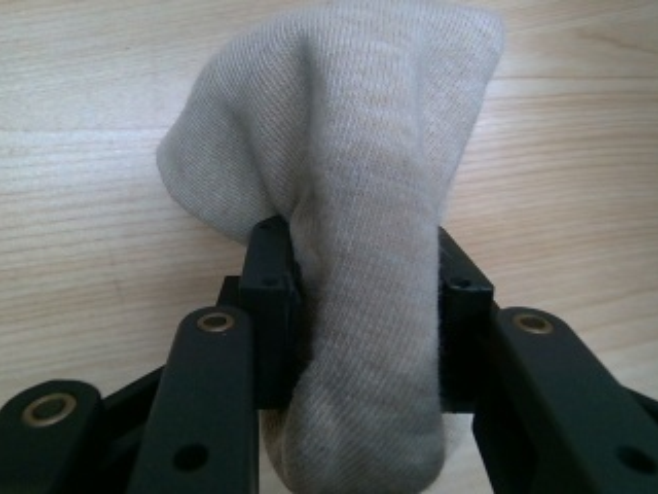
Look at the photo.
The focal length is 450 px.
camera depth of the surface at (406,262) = 8 centimeters
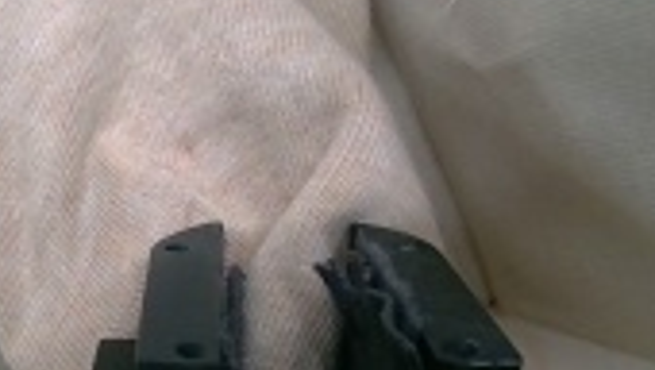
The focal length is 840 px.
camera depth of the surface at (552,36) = 10 centimeters
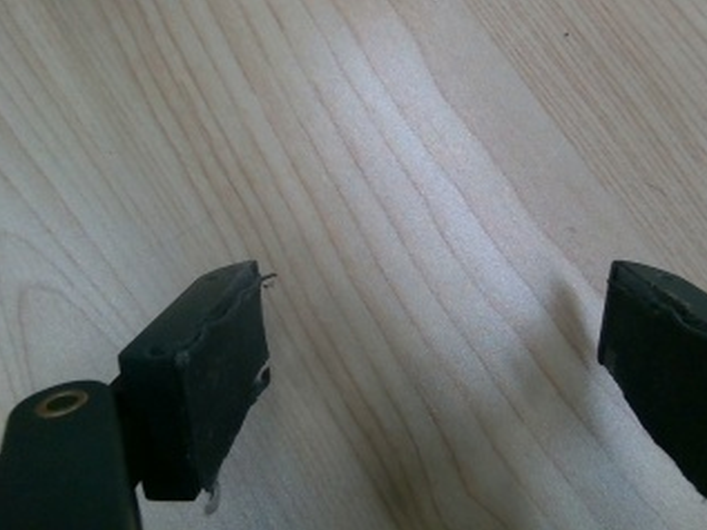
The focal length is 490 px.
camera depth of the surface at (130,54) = 13 centimeters
